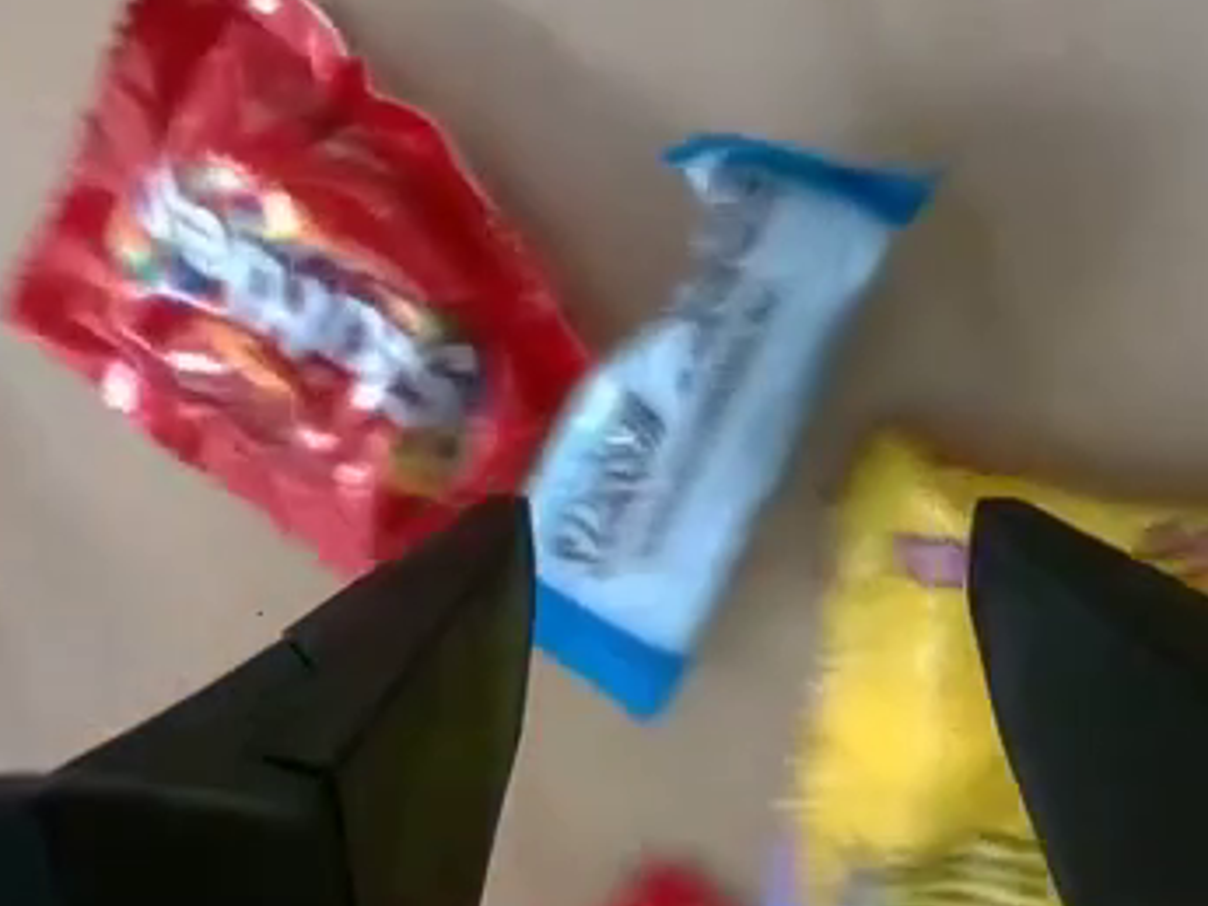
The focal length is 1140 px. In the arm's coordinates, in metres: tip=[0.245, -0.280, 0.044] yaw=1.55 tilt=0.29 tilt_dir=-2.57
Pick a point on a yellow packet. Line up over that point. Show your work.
Yellow packet: at (905, 711)
Going straight down, the gripper lands at: (787, 485)
Offset right in the image ≈ 0.015 m
Offset up in the image ≈ -0.033 m
Image right, in the arm's axes = (cos(yaw), sin(yaw)) = (cos(1.55), sin(1.55)) = (0.021, 1.000)
Image up, in the arm's axes = (-sin(yaw), cos(yaw)) = (-1.000, 0.021)
Move = offset right × image right + offset up × image up = 0.015 × (0.021, 1.000) + (-0.033) × (-1.000, 0.021) = (0.033, 0.014) m
Target = tip + move = (0.245, -0.280) + (0.033, 0.014) = (0.278, -0.266) m
Length of the move = √(0.033² + 0.014²) = 0.036 m
Lined up already (within 0.02 m)? 0.036 ≥ 0.02, so no
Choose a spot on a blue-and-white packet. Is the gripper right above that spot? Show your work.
Blue-and-white packet: at (709, 404)
Going straight down, the gripper lands at: (787, 485)
Offset right in the image ≈ -0.009 m
Offset up in the image ≈ 0.011 m
Image right, in the arm's axes = (cos(yaw), sin(yaw)) = (cos(1.55), sin(1.55)) = (0.021, 1.000)
Image up, in the arm's axes = (-sin(yaw), cos(yaw)) = (-1.000, 0.021)
Move = offset right × image right + offset up × image up = -0.009 × (0.021, 1.000) + 0.011 × (-1.000, 0.021) = (-0.011, -0.009) m
Target = tip + move = (0.245, -0.280) + (-0.011, -0.009) = (0.234, -0.289) m
Length of the move = √((-0.011)² + (-0.009)²) = 0.014 m
Lined up (within 0.02 m)? 0.014 < 0.02, so yes
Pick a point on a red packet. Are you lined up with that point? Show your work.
Red packet: at (288, 351)
Going straight down, the gripper lands at: (787, 485)
Offset right in the image ≈ -0.071 m
Offset up in the image ≈ 0.015 m
Image right, in the arm's axes = (cos(yaw), sin(yaw)) = (cos(1.55), sin(1.55)) = (0.021, 1.000)
Image up, in the arm's axes = (-sin(yaw), cos(yaw)) = (-1.000, 0.021)
Move = offset right × image right + offset up × image up = -0.071 × (0.021, 1.000) + 0.015 × (-1.000, 0.021) = (-0.016, -0.071) m
Target = tip + move = (0.245, -0.280) + (-0.016, -0.071) = (0.229, -0.351) m
Length of the move = √((-0.016)² + (-0.071)²) = 0.073 m
Lined up (within 0.02 m)? 0.073 ≥ 0.02, so no
